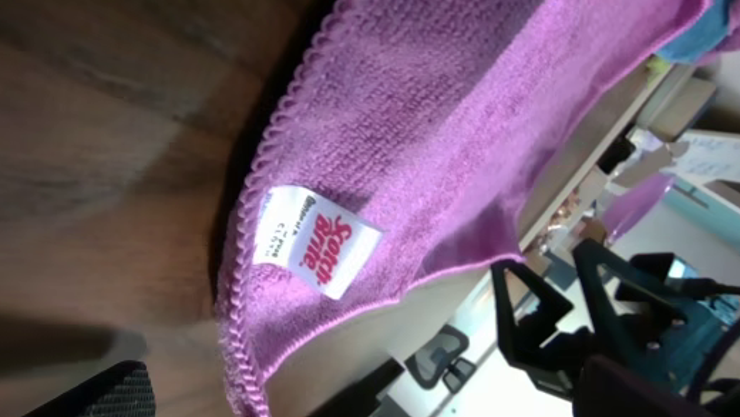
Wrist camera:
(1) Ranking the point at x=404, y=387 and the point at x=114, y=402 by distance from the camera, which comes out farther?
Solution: The point at x=404, y=387
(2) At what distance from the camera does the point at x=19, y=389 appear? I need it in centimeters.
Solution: 7.6 cm
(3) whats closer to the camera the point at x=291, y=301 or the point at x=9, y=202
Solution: The point at x=9, y=202
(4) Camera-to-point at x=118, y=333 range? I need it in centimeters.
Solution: 8.8 cm
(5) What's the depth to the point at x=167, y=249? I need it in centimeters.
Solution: 8.3 cm
